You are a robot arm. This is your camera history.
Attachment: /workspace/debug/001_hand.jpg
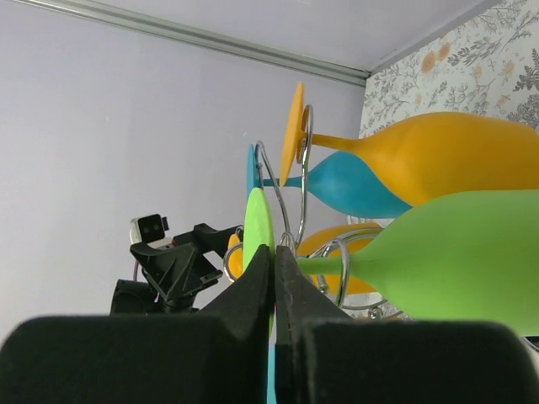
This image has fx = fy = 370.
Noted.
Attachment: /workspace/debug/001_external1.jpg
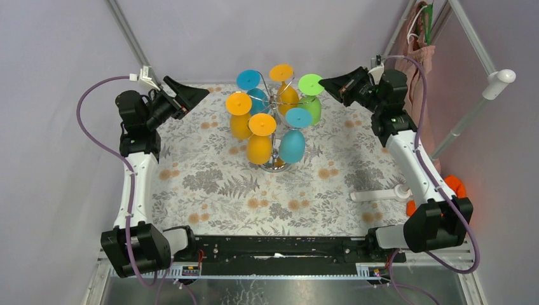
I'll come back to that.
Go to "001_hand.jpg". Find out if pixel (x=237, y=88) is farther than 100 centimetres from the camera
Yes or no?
No

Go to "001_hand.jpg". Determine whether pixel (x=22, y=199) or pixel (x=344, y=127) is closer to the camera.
Pixel (x=22, y=199)

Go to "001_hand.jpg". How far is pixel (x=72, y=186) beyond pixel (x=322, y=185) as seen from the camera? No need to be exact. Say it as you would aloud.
Forty-four centimetres

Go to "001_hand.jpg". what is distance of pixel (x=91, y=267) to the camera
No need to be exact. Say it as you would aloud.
Eighty centimetres

